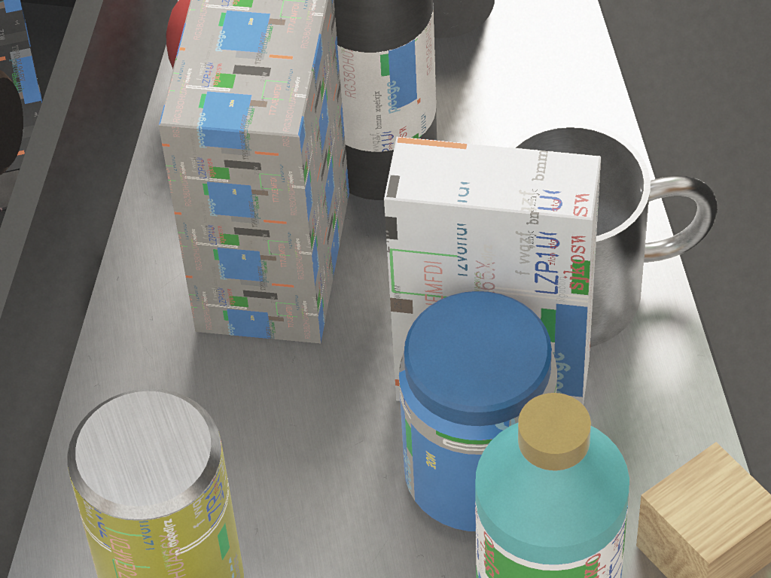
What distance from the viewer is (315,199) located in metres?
1.11

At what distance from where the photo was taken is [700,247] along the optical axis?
175.8 centimetres

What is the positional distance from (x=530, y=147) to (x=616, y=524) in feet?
0.75

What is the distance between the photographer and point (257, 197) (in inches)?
42.73

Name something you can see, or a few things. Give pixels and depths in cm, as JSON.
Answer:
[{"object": "can", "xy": [154, 488], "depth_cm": 98.6}, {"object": "bottle", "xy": [551, 497], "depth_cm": 97.6}]

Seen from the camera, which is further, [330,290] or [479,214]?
[330,290]

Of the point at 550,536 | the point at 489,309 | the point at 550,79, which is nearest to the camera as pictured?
the point at 550,536

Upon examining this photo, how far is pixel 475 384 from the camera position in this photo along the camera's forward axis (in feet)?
3.38

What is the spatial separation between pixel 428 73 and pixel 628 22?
2.441ft

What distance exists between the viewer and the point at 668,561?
107.8 centimetres

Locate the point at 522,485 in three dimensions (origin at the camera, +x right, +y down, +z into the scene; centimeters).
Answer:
(5.7, 8.2, 98.0)

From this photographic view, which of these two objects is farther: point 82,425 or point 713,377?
point 713,377

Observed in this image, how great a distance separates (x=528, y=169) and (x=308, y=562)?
219 millimetres

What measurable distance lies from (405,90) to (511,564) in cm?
27.2

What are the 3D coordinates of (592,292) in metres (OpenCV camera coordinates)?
(0.099, 0.002, 1.114)

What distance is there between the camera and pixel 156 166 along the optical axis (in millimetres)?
1248

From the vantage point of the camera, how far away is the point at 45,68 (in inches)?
50.73

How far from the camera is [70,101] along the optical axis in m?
1.12
